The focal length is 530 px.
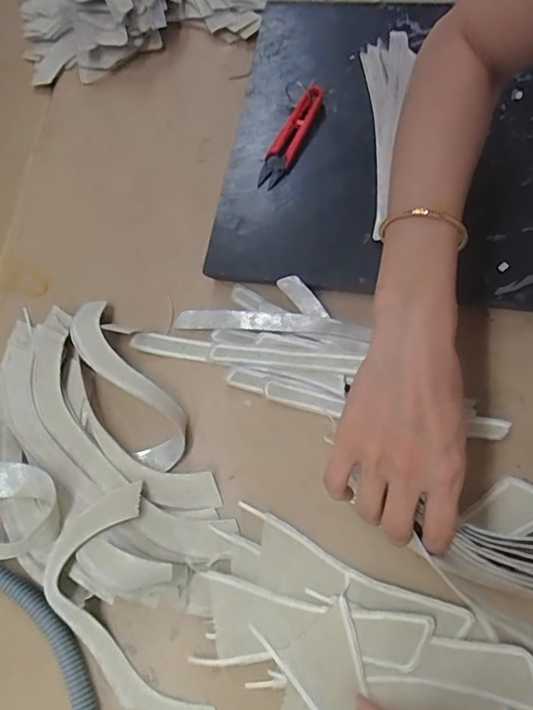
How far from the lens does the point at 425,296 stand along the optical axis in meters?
0.307

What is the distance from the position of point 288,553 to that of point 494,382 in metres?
0.207

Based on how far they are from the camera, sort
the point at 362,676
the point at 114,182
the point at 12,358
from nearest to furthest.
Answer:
the point at 362,676
the point at 12,358
the point at 114,182

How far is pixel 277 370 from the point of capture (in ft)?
1.416

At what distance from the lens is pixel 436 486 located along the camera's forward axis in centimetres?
29.0

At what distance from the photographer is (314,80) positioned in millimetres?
490

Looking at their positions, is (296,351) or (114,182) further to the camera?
(114,182)

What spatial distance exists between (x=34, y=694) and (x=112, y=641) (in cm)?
8.2

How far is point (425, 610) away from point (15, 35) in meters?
0.699

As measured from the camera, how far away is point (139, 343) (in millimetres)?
452

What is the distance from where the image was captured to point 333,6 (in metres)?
0.528

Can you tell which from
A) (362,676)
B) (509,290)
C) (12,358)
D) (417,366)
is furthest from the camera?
(12,358)

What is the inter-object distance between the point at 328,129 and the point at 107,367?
0.285m

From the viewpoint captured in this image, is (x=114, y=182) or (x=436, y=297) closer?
(x=436, y=297)

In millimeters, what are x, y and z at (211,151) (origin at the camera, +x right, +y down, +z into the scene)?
(-54, -197, 518)

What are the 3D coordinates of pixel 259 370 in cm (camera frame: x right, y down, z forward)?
(-0.6, 1.3, 43.5)

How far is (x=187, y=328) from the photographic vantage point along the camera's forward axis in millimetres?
460

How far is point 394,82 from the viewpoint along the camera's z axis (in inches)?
18.51

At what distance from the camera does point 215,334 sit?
0.453 metres

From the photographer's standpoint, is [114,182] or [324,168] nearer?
[324,168]

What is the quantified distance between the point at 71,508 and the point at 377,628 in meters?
0.244

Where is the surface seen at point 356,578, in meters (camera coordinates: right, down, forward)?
(0.066, 0.165, 0.381)

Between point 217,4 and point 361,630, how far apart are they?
1.938 feet
